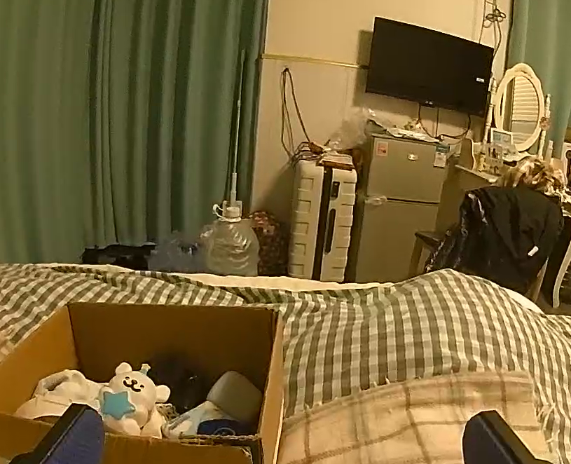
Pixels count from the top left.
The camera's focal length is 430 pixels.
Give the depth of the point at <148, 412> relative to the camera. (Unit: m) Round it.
0.33 metres
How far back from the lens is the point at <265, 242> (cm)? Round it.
217 centimetres
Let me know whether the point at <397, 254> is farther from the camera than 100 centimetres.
yes
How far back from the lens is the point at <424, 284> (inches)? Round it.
21 inches
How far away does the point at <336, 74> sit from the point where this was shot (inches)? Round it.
88 inches
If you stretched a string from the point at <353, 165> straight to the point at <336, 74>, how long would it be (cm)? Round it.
57 centimetres
